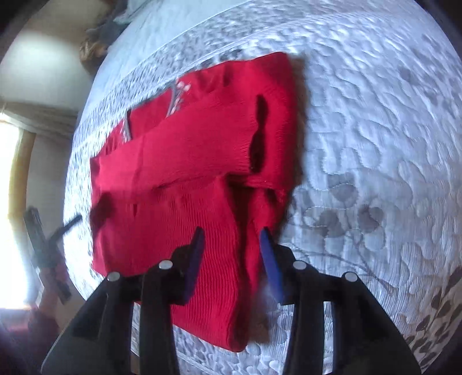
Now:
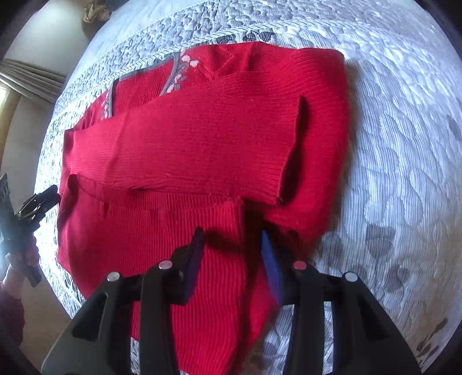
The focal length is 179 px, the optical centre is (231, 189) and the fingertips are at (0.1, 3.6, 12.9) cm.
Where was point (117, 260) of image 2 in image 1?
[145, 249]
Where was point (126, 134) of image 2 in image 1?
[145, 150]
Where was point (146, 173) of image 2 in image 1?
[162, 175]
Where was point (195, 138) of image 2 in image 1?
[192, 143]
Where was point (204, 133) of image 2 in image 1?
[198, 137]
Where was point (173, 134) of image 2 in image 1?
[177, 143]
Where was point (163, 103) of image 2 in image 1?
[168, 123]
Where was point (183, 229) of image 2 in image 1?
[193, 207]
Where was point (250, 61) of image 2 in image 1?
[225, 77]
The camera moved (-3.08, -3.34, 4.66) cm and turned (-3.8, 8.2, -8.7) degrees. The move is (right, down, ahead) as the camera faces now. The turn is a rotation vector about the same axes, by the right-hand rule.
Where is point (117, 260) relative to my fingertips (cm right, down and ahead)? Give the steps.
Match in image 1: (145, 249)
Lens distortion: too large to triangulate
Depth ≈ 15.8 cm
Right of the camera ≈ -12.8 cm
Down from the camera ≈ 7.9 cm
From the fingertips = (right, down, depth) - fingertips = (-12.8, 7.9, 15.8) - (0.1, 3.6, 12.9) = (-12.9, 4.3, 2.9) cm
Is that point where the fingertips would close? no
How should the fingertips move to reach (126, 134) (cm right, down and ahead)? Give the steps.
Match in image 1: (145, 150)
Lens distortion: too large to triangulate
Depth ≈ 18.3 cm
Right of the camera ≈ -12.8 cm
Down from the camera ≈ -6.8 cm
From the fingertips = (right, down, depth) - fingertips = (-12.8, -6.8, 18.3) - (0.1, 3.6, 12.9) = (-12.9, -10.4, 5.4) cm
Is that point where the fingertips would close? no
